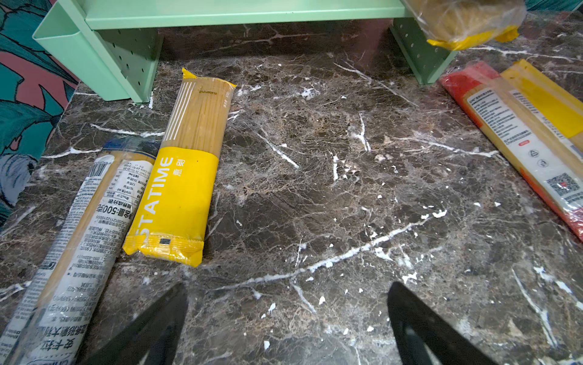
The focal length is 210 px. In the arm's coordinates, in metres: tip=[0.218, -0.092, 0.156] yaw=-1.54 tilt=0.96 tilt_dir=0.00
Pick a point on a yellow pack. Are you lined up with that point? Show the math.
Yellow pack: at (185, 177)
Where the gripper would land if lowered vertically: (278, 294)
Gap right in the picture ~ -0.115 m
Gap up in the picture ~ 0.119 m
Picture right, in the arm's axes = (cos(yaw), sin(yaw)) = (cos(-1.54), sin(-1.54)) = (0.031, -1.000)
Picture up, in the arm's axes = (-sin(yaw), cos(yaw)) = (1.000, 0.031)
Move = gap right * picture right + gap up * picture up = -0.115 * (0.031, -1.000) + 0.119 * (1.000, 0.031) = (0.115, 0.119) m
Target = tip + move = (0.218, -0.092) + (0.115, 0.119) = (0.333, 0.027) m
Distance to move = sqrt(0.115**2 + 0.119**2) = 0.165 m
Lined up (within 0.02 m)? 0.165 >= 0.02, so no
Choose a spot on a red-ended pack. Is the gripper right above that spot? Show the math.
Red-ended pack: at (492, 126)
Where the gripper would land if lowered vertically: (278, 294)
Gap right in the picture ~ 0.328 m
Gap up in the picture ~ 0.210 m
Picture right, in the arm's axes = (cos(yaw), sin(yaw)) = (cos(-1.54), sin(-1.54)) = (0.031, -1.000)
Picture up, in the arm's axes = (-sin(yaw), cos(yaw)) = (1.000, 0.031)
Move = gap right * picture right + gap up * picture up = 0.328 * (0.031, -1.000) + 0.210 * (1.000, 0.031) = (0.220, -0.321) m
Target = tip + move = (0.218, -0.092) + (0.220, -0.321) = (0.438, -0.413) m
Distance to move = sqrt(0.220**2 + (-0.321)**2) = 0.389 m
Lined up (within 0.02 m)? 0.389 >= 0.02, so no
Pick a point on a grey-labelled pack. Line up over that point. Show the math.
Grey-labelled pack: at (85, 236)
Where the gripper would land if lowered vertically: (278, 294)
Gap right in the picture ~ -0.206 m
Gap up in the picture ~ 0.051 m
Picture right, in the arm's axes = (cos(yaw), sin(yaw)) = (cos(-1.54), sin(-1.54)) = (0.031, -1.000)
Picture up, in the arm's axes = (-sin(yaw), cos(yaw)) = (1.000, 0.031)
Move = gap right * picture right + gap up * picture up = -0.206 * (0.031, -1.000) + 0.051 * (1.000, 0.031) = (0.045, 0.208) m
Target = tip + move = (0.218, -0.092) + (0.045, 0.208) = (0.263, 0.116) m
Distance to move = sqrt(0.045**2 + 0.208**2) = 0.213 m
Already lined up (within 0.02 m)? 0.213 >= 0.02, so no
